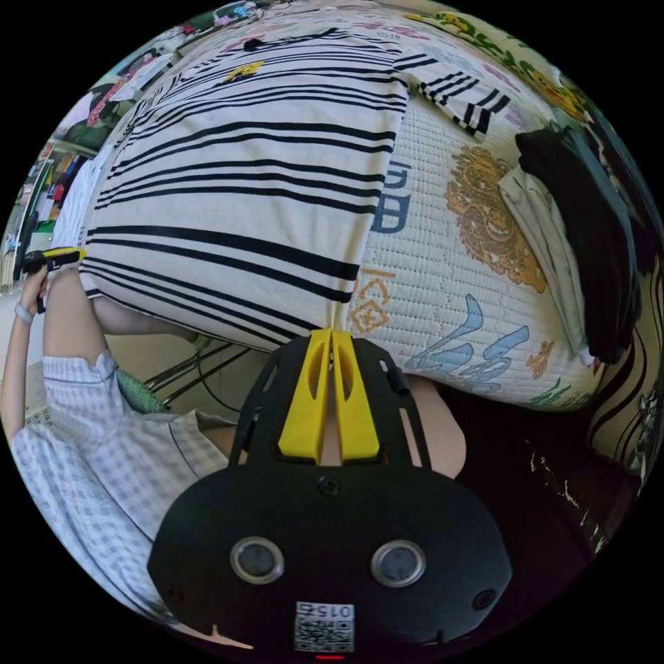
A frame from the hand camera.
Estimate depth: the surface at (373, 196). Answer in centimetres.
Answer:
15.9
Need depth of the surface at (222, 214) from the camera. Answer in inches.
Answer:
6.8
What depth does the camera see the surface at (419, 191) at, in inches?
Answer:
6.1
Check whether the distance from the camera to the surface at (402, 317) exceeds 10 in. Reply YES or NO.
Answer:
NO.
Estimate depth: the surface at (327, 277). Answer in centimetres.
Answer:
18.0
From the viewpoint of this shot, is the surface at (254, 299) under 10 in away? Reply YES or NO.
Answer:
YES.
